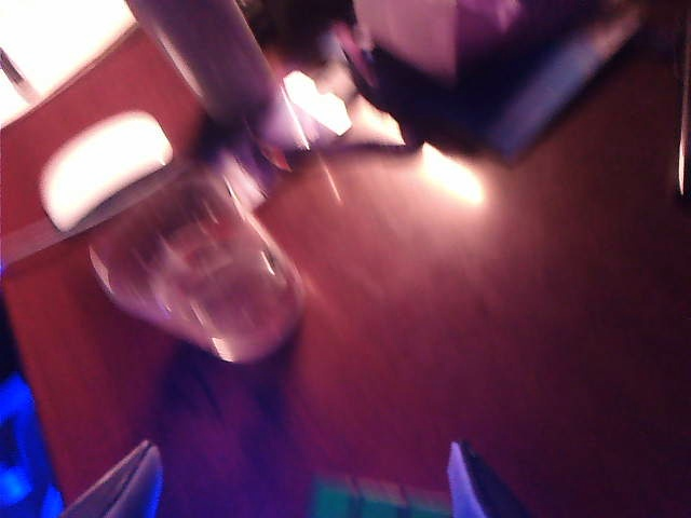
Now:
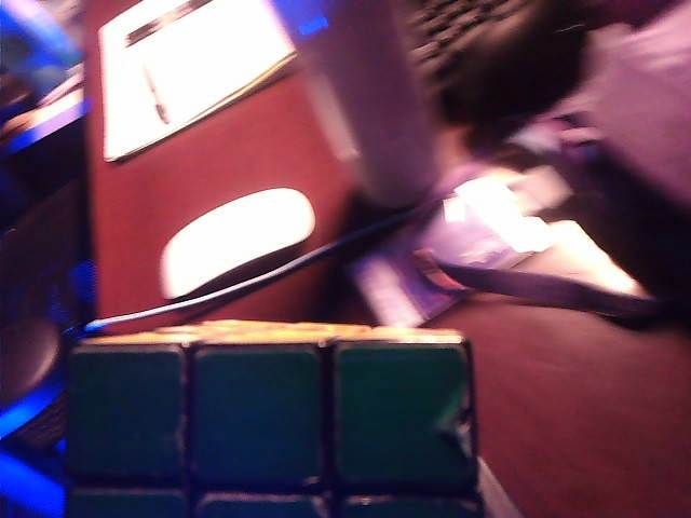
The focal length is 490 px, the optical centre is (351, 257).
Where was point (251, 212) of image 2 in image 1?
[115, 147]
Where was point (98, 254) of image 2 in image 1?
out of view
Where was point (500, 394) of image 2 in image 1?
[329, 232]
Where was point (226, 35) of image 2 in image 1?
[67, 5]
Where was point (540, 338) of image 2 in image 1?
[353, 188]
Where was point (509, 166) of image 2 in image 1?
[320, 72]
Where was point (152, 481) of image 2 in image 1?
on the gripper
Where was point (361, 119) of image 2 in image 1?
[183, 40]
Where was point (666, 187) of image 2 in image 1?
[418, 60]
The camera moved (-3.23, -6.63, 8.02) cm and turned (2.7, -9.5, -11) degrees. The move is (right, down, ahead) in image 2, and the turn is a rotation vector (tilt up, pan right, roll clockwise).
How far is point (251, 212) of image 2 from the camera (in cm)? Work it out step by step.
Same point in image 1: (115, 147)
Lens distortion: small
Without the rotation = (115, 147) rotated by (-2.7, 9.5, 11) degrees = (231, 144)
Disparity in y = 144 - 212 = -68 px
Pixels from centre = 144 - 257 = -113 px
Depth = (focal length * move down - pixels from centre * move ahead) / disparity = (490 * (-6.63) - (-113) * 8.02) / (-68) = (-3248.7 - (-906.26)) / (-68) = -2342.44 / (-68) = 34.4 cm
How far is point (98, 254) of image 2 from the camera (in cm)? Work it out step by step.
Same point in image 1: out of view, so can't triangulate
Depth ~ 40.6 cm
